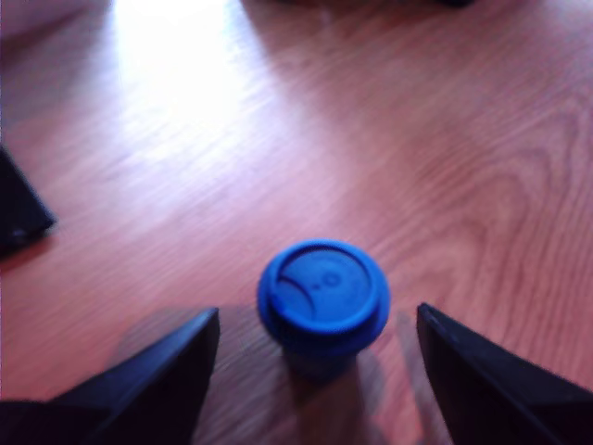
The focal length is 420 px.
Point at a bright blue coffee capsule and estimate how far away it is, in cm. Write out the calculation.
Pixel: (324, 298)
Edge pixels: (276, 257), (366, 347)
Span in pixels = sqrt((366 - 276)^2 + (347 - 257)^2) = 127 px
True span ≈ 3.4 cm
Distance = focal length * true span / span in pixels = 420 * 3.4 / 127 = 11.2 cm
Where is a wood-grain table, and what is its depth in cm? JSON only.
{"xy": [389, 139], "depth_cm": 21.5}
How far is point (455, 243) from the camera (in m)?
0.17
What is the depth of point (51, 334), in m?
0.15
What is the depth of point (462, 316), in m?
0.15
